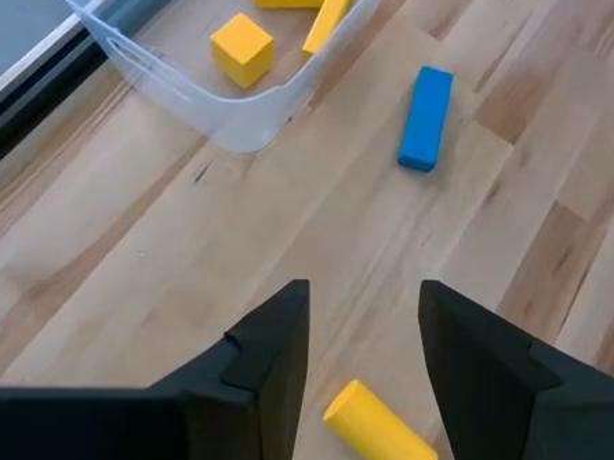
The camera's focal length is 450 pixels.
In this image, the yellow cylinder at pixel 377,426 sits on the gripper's right.
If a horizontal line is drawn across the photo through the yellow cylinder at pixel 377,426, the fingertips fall above it.
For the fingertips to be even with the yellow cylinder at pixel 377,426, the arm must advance 0.092 m.
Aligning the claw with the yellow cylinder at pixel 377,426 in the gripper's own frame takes 0.014 m right and 0.128 m down.
